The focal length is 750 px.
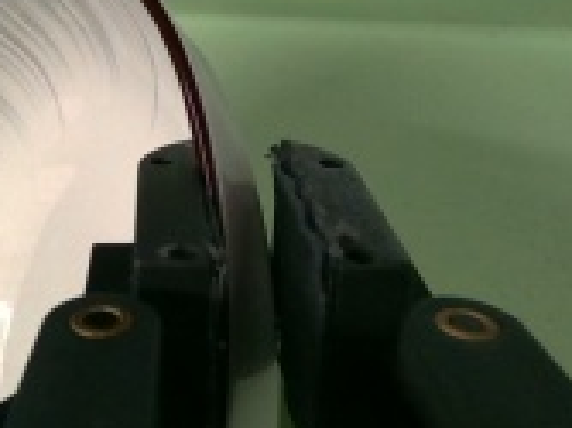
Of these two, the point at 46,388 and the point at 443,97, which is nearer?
the point at 46,388

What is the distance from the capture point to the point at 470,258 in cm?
16.9

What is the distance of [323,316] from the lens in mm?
76

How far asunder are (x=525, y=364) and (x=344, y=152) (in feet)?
0.439

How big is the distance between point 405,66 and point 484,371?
5.46 inches

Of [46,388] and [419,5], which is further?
[419,5]

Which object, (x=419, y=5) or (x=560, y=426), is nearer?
(x=560, y=426)

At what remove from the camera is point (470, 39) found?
0.186 meters

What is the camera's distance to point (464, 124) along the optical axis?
0.180 metres

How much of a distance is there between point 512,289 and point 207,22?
142mm

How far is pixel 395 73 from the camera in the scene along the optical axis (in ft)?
0.642

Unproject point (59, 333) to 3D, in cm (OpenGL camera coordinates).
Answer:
(-2.1, -1.1, -6.8)

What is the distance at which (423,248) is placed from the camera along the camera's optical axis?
17.6 cm

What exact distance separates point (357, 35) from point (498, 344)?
0.494 ft

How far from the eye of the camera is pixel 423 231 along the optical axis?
0.583ft

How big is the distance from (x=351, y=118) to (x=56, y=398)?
0.150 m

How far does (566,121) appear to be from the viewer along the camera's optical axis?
0.544 ft

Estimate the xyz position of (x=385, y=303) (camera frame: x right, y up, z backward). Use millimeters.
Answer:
(9, -8, -76)

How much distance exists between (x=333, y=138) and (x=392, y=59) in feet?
0.083

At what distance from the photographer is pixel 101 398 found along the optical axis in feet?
0.198

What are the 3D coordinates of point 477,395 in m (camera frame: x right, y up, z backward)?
(0.015, -0.014, -0.063)
